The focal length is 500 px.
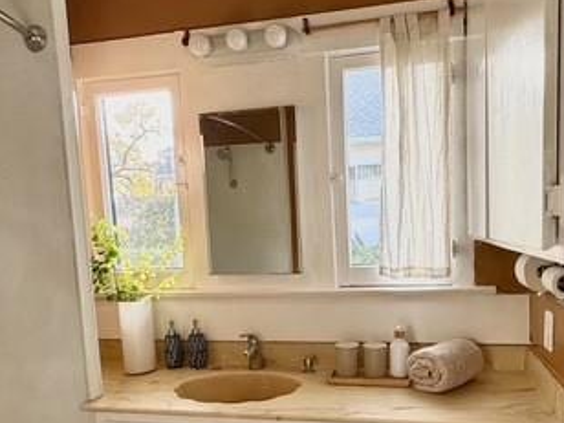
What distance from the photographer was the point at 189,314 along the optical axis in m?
2.13

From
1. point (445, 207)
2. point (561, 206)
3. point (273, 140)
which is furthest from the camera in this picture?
point (273, 140)

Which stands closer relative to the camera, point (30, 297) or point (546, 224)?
point (546, 224)

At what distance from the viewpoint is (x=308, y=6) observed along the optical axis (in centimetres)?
195

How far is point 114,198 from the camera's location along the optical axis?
224 centimetres

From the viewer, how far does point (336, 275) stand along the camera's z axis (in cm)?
194

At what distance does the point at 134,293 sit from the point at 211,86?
34.5 inches

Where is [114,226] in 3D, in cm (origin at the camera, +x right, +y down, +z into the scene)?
(-69, 8, 221)

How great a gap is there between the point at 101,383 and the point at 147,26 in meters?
1.37

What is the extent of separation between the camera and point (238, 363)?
6.69 ft

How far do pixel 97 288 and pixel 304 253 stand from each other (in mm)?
844

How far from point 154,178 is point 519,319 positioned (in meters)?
1.56

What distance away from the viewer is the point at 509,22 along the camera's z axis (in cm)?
95

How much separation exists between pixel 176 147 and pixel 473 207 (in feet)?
3.99

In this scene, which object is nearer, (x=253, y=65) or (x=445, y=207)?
(x=445, y=207)

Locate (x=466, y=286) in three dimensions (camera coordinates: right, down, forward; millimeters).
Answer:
(689, 284, 1772)

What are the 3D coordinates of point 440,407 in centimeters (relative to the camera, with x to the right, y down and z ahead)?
(49, 61, 143)

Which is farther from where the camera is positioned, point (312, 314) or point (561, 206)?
point (312, 314)

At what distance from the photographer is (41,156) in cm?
173

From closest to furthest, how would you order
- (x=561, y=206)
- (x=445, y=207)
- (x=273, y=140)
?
(x=561, y=206) < (x=445, y=207) < (x=273, y=140)

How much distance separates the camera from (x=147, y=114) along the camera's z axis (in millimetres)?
2204

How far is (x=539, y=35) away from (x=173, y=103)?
5.44ft

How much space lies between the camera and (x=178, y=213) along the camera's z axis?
2.14 meters
